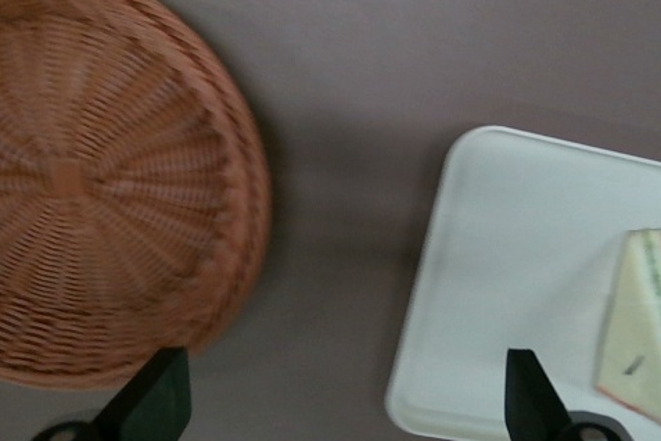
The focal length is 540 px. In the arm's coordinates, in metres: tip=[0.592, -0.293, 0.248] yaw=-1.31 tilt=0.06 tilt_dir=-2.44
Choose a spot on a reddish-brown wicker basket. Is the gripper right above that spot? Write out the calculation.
Reddish-brown wicker basket: pixel (108, 196)
Going straight down, the gripper lands at: (364, 180)
Error right in the picture ~ -0.186 m
Error up in the picture ~ -0.005 m
Picture right, in the arm's axes = (cos(yaw), sin(yaw)) = (cos(-1.31), sin(-1.31)) = (0.258, -0.966)
Picture up, in the arm's axes = (-sin(yaw), cos(yaw)) = (0.966, 0.258)
Move = error right * picture right + error up * picture up = -0.186 * (0.258, -0.966) + (-0.005) * (0.966, 0.258) = (-0.053, 0.178) m
New position = tip + move = (0.592, -0.293) + (-0.053, 0.178) = (0.539, -0.115) m
Distance to move = sqrt((-0.053)**2 + 0.178**2) = 0.186 m
Lined up (within 0.02 m)? 0.186 >= 0.02, so no
